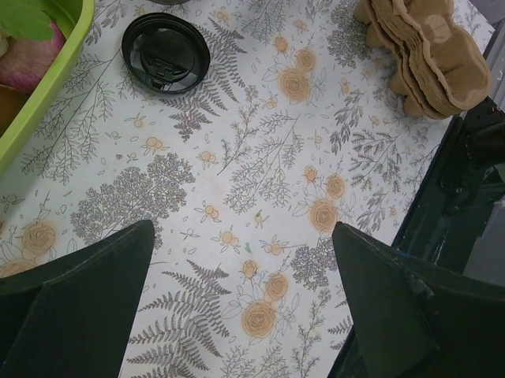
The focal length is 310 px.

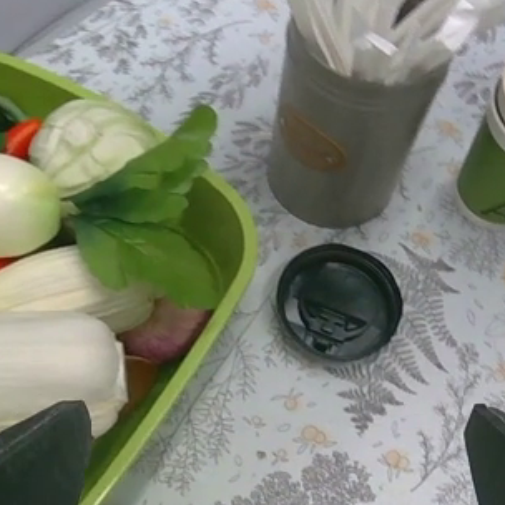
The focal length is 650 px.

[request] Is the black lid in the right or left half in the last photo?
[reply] right
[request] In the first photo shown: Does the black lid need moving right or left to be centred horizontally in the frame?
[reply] right
